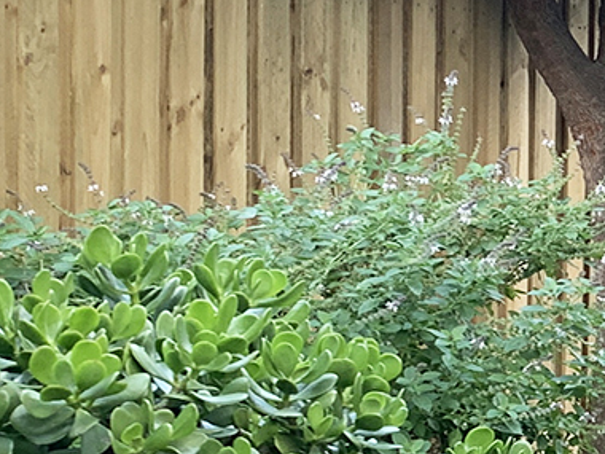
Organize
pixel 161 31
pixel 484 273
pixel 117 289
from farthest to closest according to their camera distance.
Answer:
pixel 161 31 → pixel 484 273 → pixel 117 289

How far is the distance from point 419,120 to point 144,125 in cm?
99

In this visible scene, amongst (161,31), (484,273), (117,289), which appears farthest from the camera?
(161,31)

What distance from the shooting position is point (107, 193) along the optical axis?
172 inches

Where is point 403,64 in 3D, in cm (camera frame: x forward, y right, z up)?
(522, 33, 52)

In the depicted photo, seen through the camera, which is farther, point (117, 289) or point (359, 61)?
point (359, 61)

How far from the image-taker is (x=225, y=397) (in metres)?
2.21

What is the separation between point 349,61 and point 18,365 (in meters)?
2.87

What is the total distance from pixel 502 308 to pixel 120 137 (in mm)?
1595

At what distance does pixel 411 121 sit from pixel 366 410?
3.04 metres

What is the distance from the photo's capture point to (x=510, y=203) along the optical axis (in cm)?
407

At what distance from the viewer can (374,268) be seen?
367 centimetres

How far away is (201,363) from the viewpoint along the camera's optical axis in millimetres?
2249

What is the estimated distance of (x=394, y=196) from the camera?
3.88m

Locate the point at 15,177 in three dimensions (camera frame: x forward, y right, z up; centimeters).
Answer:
(417, -73, 12)

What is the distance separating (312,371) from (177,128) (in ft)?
7.52

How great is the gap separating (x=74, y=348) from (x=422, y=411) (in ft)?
5.10

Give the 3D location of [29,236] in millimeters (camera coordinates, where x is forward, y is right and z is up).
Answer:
(3637, -608, -22)

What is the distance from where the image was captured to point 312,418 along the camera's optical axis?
223 centimetres

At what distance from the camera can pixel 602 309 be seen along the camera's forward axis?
479cm

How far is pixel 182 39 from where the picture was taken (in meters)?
4.52

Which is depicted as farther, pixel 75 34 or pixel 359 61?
pixel 359 61
